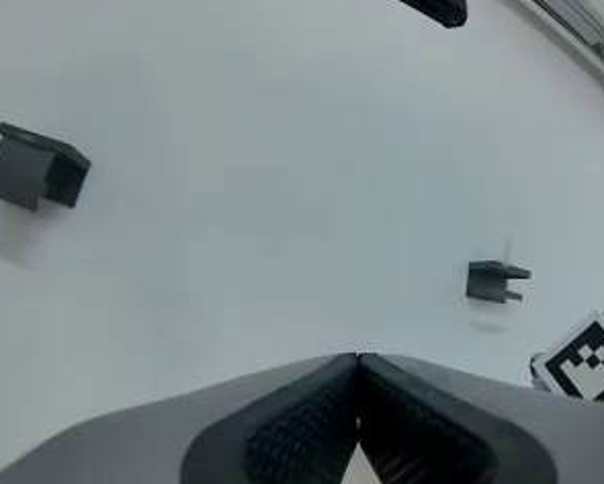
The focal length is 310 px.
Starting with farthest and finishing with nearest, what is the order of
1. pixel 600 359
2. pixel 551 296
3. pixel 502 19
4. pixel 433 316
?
pixel 502 19
pixel 551 296
pixel 433 316
pixel 600 359

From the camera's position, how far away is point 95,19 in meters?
0.664

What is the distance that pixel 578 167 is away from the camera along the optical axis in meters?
1.127

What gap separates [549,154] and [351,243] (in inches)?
42.16

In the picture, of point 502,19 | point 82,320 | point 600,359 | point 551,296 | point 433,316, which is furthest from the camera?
point 502,19

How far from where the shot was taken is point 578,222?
3.510 feet

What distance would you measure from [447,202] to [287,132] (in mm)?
522

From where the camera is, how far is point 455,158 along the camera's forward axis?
2.946 feet

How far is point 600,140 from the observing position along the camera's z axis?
1.257 m

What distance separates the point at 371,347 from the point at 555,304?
834mm

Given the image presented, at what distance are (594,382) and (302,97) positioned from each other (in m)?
0.834

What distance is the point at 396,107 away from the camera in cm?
86.1

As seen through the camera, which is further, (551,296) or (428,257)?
(551,296)

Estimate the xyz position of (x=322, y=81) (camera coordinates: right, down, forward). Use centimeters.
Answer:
(4.9, -45.9, 80.8)

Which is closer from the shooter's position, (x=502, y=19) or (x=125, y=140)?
(x=125, y=140)

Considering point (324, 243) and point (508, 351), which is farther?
point (508, 351)

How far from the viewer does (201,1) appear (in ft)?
2.435

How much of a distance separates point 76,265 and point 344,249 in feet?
2.043

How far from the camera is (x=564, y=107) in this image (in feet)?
3.823

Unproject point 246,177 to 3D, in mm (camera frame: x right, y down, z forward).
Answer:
(-134, -153, 730)

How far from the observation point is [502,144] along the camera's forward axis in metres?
0.974

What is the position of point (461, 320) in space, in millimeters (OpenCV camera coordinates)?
(468, 246, 836)

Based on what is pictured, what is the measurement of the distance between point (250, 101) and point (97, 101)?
1.269ft
